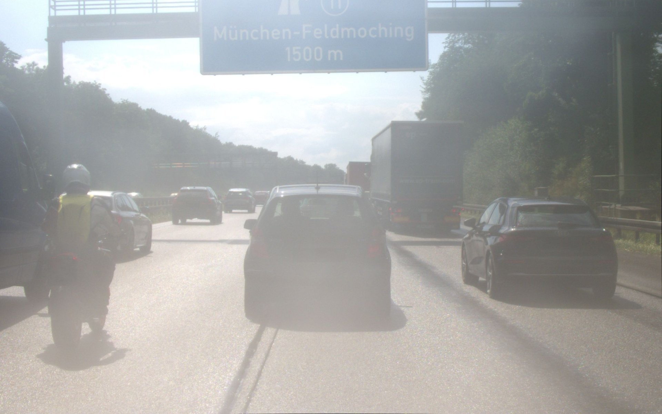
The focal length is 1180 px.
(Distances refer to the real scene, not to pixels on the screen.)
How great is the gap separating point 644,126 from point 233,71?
47.7ft

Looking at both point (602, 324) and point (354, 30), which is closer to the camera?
point (602, 324)

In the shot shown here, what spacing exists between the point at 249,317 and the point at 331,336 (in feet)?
7.38

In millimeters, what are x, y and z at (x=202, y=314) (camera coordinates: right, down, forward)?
(-1479, 1297, 13830)

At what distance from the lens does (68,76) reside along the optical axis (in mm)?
41753

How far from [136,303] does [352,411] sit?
26.1 ft

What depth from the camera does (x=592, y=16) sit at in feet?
137

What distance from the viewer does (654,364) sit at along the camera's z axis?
10.5 m

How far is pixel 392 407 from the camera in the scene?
8322mm

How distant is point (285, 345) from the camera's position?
37.7 ft

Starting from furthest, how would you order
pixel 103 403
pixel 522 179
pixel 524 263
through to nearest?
pixel 522 179, pixel 524 263, pixel 103 403

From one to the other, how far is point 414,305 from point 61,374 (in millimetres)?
6545

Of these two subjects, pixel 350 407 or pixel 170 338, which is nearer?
pixel 350 407

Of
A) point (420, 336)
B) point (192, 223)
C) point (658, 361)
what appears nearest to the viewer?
point (658, 361)

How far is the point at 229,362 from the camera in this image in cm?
1027

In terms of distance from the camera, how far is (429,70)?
41.5 meters

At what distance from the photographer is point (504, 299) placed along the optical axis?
15.9m

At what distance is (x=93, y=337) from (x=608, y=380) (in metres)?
4.32

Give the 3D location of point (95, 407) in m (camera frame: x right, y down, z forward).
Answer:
(-1.63, 1.43, 8.27)

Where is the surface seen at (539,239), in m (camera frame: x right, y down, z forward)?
(2.82, 0.49, 15.78)

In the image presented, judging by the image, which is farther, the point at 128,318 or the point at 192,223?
the point at 192,223

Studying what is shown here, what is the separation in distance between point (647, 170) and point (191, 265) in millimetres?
28481

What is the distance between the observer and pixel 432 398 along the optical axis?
8.65 m
